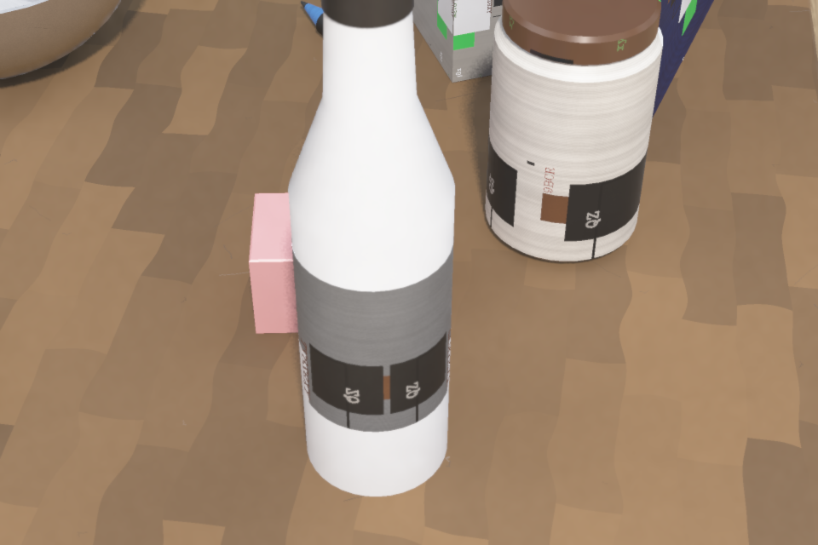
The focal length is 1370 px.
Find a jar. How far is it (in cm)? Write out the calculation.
Position in the image: (570, 123)
Edge pixels: (489, 125), (649, 133)
Size in the image = √((649 − 489)² + (133 − 125)²) = 160 px
Physical size ≈ 7.4 cm
Distance from the camera = focal length × physical size / size in the image = 1370 × 7.4 / 160 = 63.4 cm
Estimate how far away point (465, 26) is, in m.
0.762
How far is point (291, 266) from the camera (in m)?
0.606
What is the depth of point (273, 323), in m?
0.629
